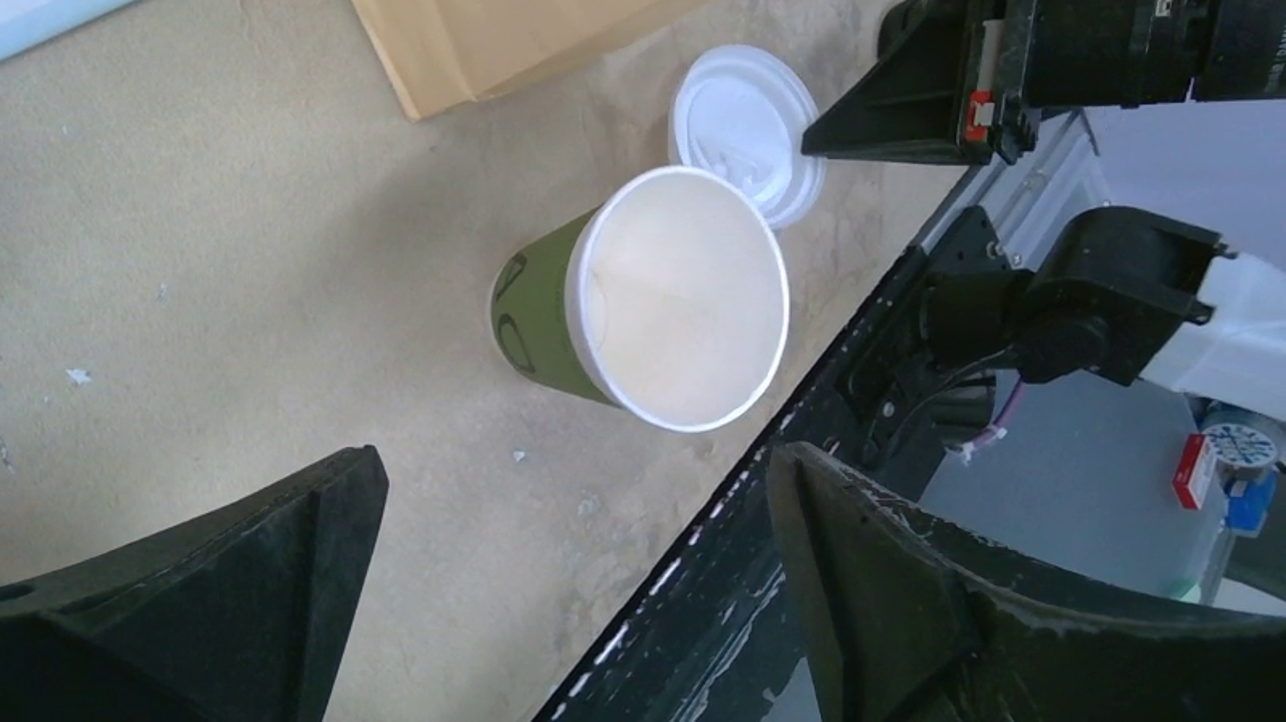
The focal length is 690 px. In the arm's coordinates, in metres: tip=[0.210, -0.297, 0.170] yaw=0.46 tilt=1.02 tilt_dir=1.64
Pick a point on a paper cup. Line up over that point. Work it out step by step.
Paper cup: pixel (639, 303)
Where the gripper would land: (386, 428)
Error right in the picture ≈ 0.104 m
Error up in the picture ≈ 0.056 m
Picture right, in the arm's axes = (cos(yaw), sin(yaw)) = (cos(0.46), sin(0.46)) = (0.896, 0.444)
Picture up, in the arm's axes = (-sin(yaw), cos(yaw)) = (-0.444, 0.896)
Move = error right × picture right + error up × picture up = 0.104 × (0.896, 0.444) + 0.056 × (-0.444, 0.896) = (0.068, 0.096) m
Target = tip + move = (0.210, -0.297) + (0.068, 0.096) = (0.278, -0.201) m
Distance to move = √(0.068² + 0.096²) = 0.118 m
Already lined up (within 0.02 m)? 0.118 ≥ 0.02, so no
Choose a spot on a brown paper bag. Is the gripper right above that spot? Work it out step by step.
Brown paper bag: pixel (482, 18)
Where the gripper would land: (386, 428)
Error right in the picture ≈ 0.003 m
Error up in the picture ≈ 0.132 m
Picture right, in the arm's axes = (cos(yaw), sin(yaw)) = (cos(0.46), sin(0.46)) = (0.896, 0.444)
Picture up, in the arm's axes = (-sin(yaw), cos(yaw)) = (-0.444, 0.896)
Move = error right × picture right + error up × picture up = 0.003 × (0.896, 0.444) + 0.132 × (-0.444, 0.896) = (-0.056, 0.120) m
Target = tip + move = (0.210, -0.297) + (-0.056, 0.120) = (0.154, -0.177) m
Distance to move = √((-0.056)² + 0.120²) = 0.132 m
Lined up (within 0.02 m)? 0.132 ≥ 0.02, so no
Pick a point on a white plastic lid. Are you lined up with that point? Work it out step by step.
White plastic lid: pixel (742, 111)
Where the gripper would land: (386, 428)
Error right in the picture ≈ 0.165 m
Error up in the picture ≈ 0.159 m
Picture right, in the arm's axes = (cos(yaw), sin(yaw)) = (cos(0.46), sin(0.46)) = (0.896, 0.444)
Picture up, in the arm's axes = (-sin(yaw), cos(yaw)) = (-0.444, 0.896)
Move = error right × picture right + error up × picture up = 0.165 × (0.896, 0.444) + 0.159 × (-0.444, 0.896) = (0.077, 0.216) m
Target = tip + move = (0.210, -0.297) + (0.077, 0.216) = (0.287, -0.081) m
Distance to move = √(0.077² + 0.216²) = 0.229 m
Lined up (within 0.02 m)? 0.229 ≥ 0.02, so no
